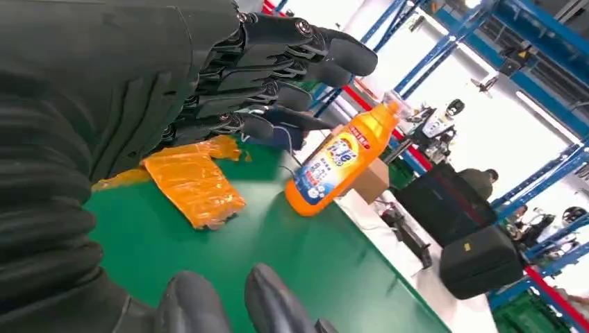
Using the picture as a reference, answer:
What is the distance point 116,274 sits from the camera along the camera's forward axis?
11.13 inches

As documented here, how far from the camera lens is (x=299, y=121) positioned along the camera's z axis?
2.537 ft
